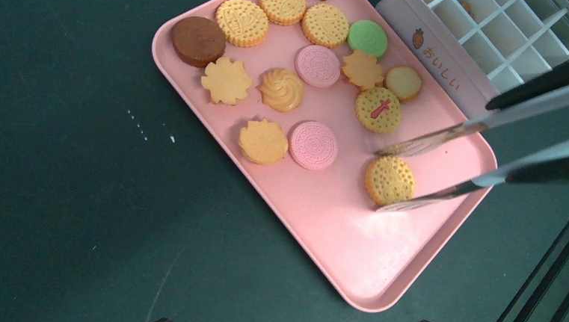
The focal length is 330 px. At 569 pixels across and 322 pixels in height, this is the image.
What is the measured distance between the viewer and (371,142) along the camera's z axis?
1.010ft

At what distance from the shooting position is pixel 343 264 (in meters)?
0.273

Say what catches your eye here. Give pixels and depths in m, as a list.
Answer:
- pink tray [350, 235]: 0.280 m
- dozen cookies [282, 90]: 0.288 m

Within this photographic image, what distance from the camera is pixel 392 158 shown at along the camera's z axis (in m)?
0.298

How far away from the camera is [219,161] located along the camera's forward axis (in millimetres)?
273

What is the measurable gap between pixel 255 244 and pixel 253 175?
0.183ft

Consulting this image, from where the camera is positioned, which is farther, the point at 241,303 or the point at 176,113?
the point at 176,113

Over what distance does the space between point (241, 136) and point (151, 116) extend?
0.077 metres

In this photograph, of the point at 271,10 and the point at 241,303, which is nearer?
the point at 241,303

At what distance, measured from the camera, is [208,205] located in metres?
0.263

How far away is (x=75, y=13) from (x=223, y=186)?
0.636ft

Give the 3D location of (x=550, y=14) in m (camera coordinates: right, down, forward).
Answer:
(0.307, -0.169, 0.361)

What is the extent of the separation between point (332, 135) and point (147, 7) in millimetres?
202

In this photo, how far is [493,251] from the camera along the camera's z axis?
0.312m

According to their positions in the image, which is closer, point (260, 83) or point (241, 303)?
point (241, 303)

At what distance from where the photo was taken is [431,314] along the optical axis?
0.281 m

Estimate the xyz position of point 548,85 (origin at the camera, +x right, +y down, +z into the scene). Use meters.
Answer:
(0.129, -0.037, 0.154)

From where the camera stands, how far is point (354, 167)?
29.8cm
